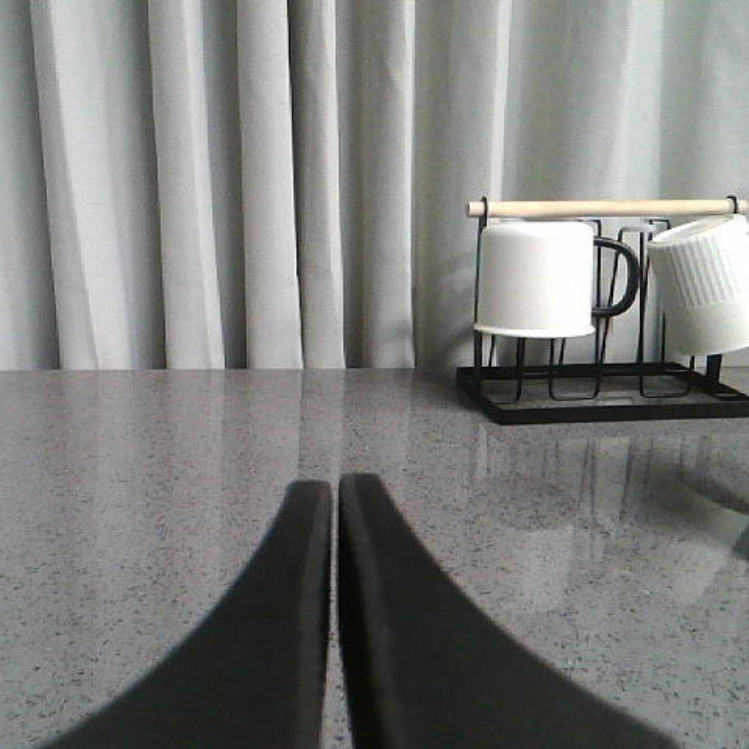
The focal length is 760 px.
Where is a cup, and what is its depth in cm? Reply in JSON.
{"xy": [720, 311], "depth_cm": 61.2}
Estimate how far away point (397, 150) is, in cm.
74.4
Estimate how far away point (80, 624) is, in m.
0.36
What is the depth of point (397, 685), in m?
0.07
